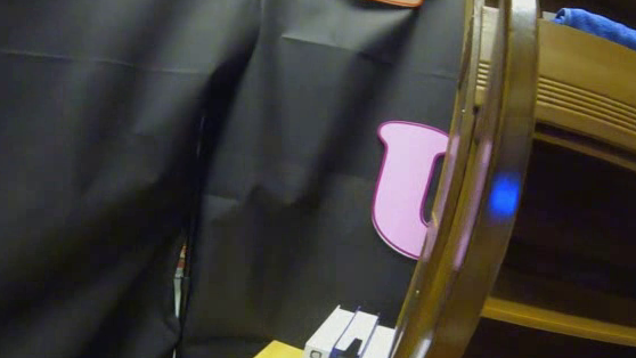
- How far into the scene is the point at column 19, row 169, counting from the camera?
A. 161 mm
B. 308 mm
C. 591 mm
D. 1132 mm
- B. 308 mm
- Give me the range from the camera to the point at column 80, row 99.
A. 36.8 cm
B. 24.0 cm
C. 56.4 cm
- A. 36.8 cm
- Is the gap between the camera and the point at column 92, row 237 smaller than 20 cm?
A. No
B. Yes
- A. No
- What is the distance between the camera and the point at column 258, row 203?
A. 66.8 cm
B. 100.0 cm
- A. 66.8 cm
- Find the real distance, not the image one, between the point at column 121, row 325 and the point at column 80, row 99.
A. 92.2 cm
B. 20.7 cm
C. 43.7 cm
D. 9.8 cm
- C. 43.7 cm
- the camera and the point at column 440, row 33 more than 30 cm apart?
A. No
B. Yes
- B. Yes
